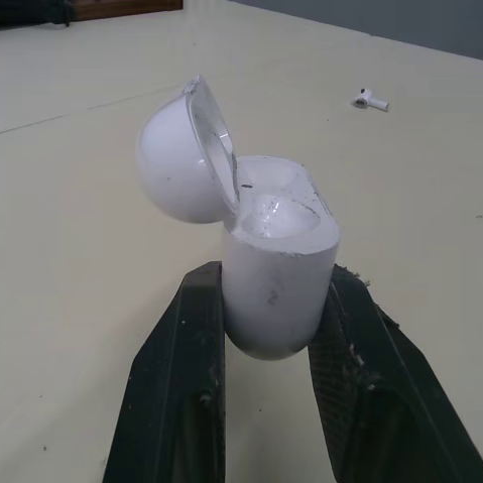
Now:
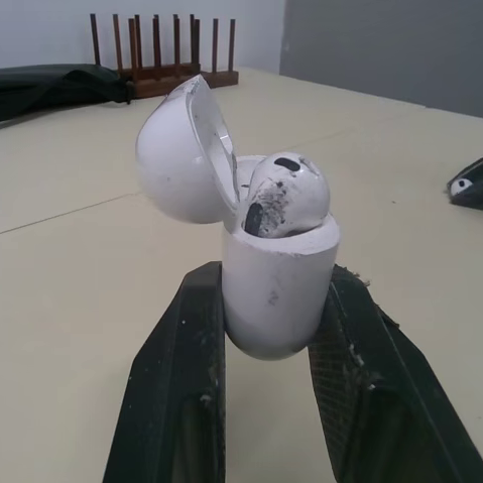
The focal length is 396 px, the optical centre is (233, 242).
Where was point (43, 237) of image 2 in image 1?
out of view
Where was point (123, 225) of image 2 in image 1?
[54, 145]
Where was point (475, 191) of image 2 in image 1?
moved
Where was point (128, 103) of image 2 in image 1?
[67, 25]
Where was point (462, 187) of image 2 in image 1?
moved
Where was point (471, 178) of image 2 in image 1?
moved
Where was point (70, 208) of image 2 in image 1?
out of view
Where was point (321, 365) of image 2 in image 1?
on the gripper
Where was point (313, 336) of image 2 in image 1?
on the gripper
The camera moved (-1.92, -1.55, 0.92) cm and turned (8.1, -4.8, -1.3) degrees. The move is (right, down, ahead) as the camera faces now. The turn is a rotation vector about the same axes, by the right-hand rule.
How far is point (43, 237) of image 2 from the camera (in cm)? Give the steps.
Same point in image 1: out of view, so can't triangulate
Depth ~ 22.1 cm
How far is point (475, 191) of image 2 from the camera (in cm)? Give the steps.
Same point in image 1: it moved, so can't triangulate
Depth ~ 26.1 cm
